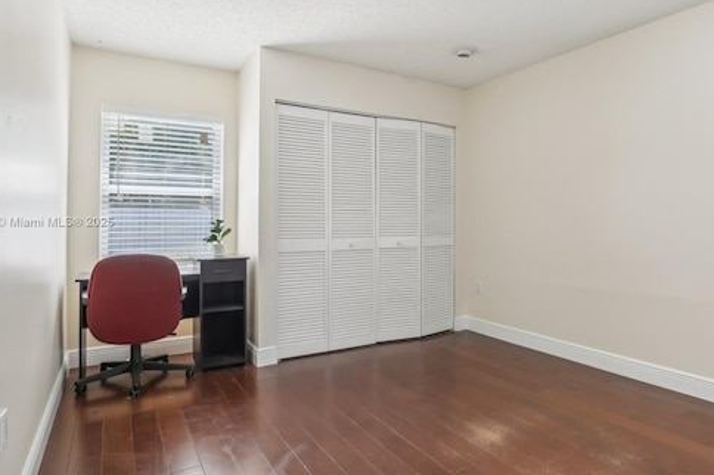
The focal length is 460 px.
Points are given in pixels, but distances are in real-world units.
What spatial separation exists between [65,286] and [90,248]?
0.34m

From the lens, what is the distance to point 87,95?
3830 millimetres

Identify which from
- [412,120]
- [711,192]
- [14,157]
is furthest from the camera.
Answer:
[412,120]

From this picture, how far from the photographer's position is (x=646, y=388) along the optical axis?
300 centimetres

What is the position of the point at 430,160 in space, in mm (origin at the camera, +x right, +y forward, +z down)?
(743, 4546, -780)

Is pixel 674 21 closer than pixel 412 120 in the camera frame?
Yes

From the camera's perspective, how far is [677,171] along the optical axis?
289 cm

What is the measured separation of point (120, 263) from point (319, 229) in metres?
1.51

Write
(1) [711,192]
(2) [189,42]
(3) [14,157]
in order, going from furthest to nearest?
(2) [189,42] → (1) [711,192] → (3) [14,157]

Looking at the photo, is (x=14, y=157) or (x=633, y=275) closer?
(x=14, y=157)

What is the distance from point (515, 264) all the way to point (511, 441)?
6.89ft

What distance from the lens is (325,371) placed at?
11.7 feet

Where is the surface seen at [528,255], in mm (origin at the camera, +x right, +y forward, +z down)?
(1550, 4014, 165)

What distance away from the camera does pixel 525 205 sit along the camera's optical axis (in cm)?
403

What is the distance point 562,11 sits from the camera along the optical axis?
2.89m

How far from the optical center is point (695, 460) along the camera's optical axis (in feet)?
6.84

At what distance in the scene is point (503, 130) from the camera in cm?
426

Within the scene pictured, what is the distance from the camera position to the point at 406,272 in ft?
14.5

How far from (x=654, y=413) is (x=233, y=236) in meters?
3.51

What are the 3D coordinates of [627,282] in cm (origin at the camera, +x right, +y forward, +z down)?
(198, 321, 33)

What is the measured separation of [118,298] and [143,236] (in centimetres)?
104

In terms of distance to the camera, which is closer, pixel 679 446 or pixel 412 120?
pixel 679 446

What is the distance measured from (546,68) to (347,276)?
2512mm
